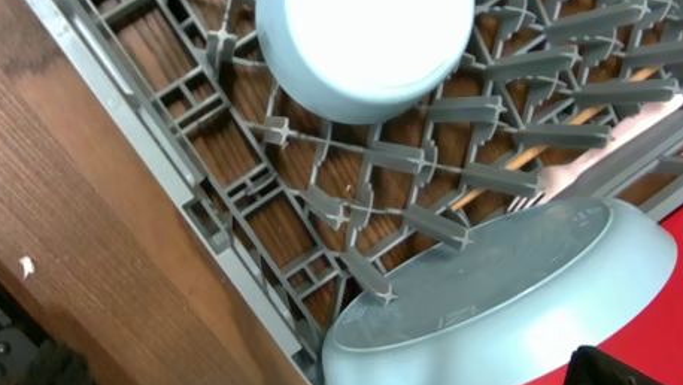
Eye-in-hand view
The spot at pixel (536, 355) is at a depth of 16.8 cm.
The segment joining the spot at pixel (351, 297) and the spot at pixel (527, 118) has a length of 18.1 cm.
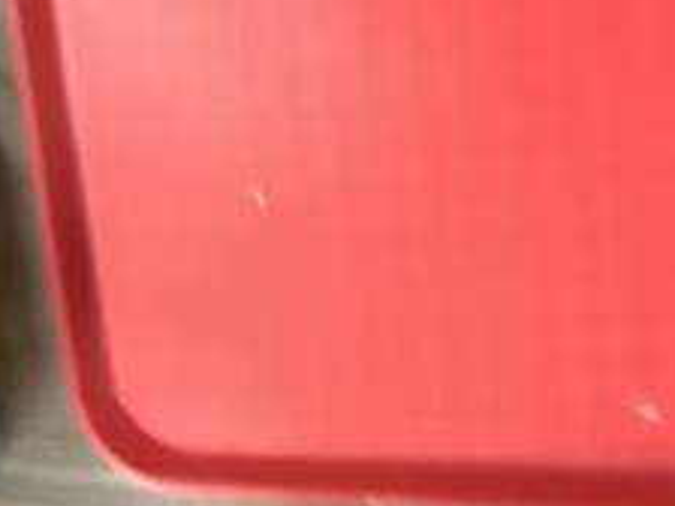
The spot at pixel (613, 28) is at a depth of 34.4 cm.
The segment joining the spot at pixel (522, 149) and the spot at pixel (555, 477) has a length of 13.0 cm.
